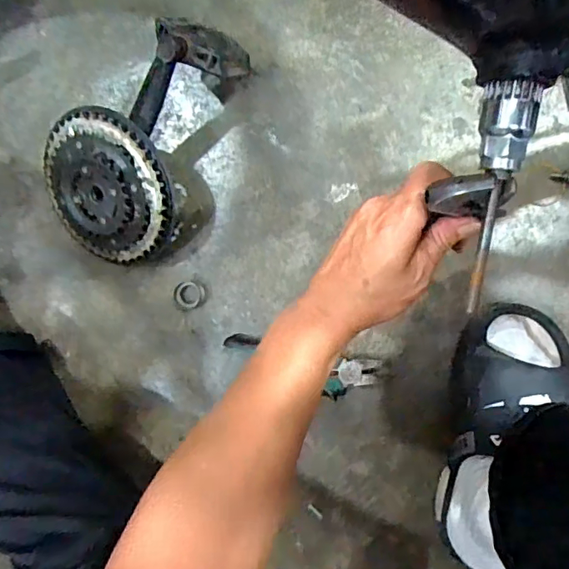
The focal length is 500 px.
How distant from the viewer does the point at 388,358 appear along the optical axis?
1.885ft

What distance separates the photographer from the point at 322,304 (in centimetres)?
34.5

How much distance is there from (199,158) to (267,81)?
0.397ft

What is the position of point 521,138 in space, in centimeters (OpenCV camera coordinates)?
(13.6, -8.4, 28.8)

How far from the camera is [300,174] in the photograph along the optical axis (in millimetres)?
586

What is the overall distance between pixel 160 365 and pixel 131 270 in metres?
0.123

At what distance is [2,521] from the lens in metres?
0.456

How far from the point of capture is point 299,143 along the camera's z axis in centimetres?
58.4

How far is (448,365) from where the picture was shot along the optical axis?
570 mm

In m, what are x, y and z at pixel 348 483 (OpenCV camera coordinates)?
(0.074, 0.230, 0.580)

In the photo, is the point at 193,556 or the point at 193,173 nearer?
the point at 193,556

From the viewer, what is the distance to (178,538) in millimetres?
274

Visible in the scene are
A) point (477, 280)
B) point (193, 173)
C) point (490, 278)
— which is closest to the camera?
point (477, 280)

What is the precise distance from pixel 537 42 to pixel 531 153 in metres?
0.312

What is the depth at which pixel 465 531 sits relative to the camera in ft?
1.597

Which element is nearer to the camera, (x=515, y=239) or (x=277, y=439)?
(x=277, y=439)

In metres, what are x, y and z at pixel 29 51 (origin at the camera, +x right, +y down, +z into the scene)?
(-0.324, -0.296, 0.637)

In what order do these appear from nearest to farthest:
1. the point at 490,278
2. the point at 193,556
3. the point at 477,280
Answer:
the point at 193,556, the point at 477,280, the point at 490,278

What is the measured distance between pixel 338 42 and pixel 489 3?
13.70 inches

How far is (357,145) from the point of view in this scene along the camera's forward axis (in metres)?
0.577

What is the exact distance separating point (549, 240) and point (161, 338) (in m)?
0.464

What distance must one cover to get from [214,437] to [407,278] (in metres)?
0.162

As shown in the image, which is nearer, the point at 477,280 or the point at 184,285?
the point at 477,280
